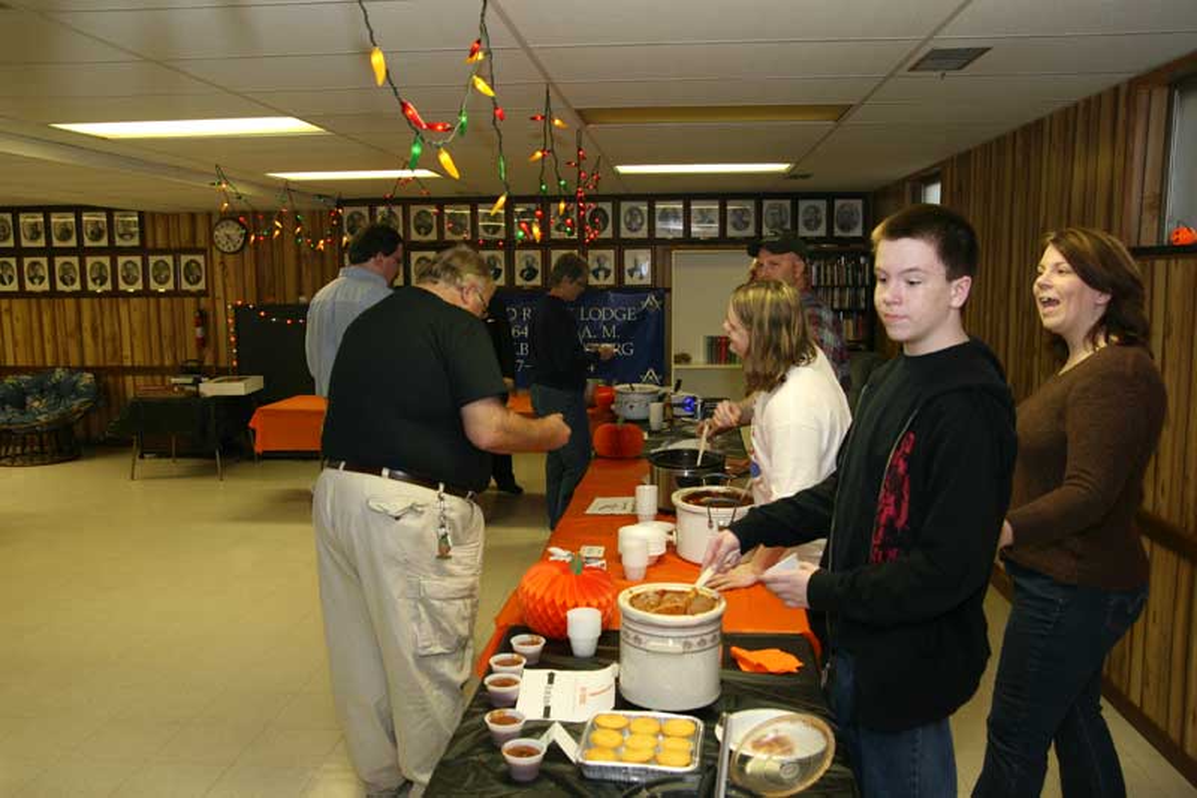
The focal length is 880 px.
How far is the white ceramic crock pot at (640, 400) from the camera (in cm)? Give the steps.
Opposite edges: (613, 400), (659, 400)
Physical span ≈ 28.1 cm
Apparent span = 659 − 613 = 46 px
Distance from the camera = focal length × physical span ÷ apparent span = 880 × 28.1 ÷ 46 = 537.6 cm
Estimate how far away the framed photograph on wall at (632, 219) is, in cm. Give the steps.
Opposite edges: (633, 200), (633, 238)
Physical span ≈ 38.0 cm
Apparent span = 238 − 200 = 38 px
Distance from the camera = focal length × physical span ÷ apparent span = 880 × 38.0 ÷ 38 = 880.0 cm
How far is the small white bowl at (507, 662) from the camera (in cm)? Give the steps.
Opposite edges: (488, 662), (526, 664)
Physical span ≈ 7.9 cm
Apparent span = √((526 − 488)² + (664 − 662)²) = 38 px
Distance from the camera = focal length × physical span ÷ apparent span = 880 × 7.9 ÷ 38 = 182.9 cm
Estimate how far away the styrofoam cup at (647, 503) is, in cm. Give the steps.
Opposite edges: (646, 484), (646, 521)
Physical span ≈ 12.6 cm
Apparent span = 521 − 484 = 37 px
Distance from the camera = focal length × physical span ÷ apparent span = 880 × 12.6 ÷ 37 = 299.7 cm
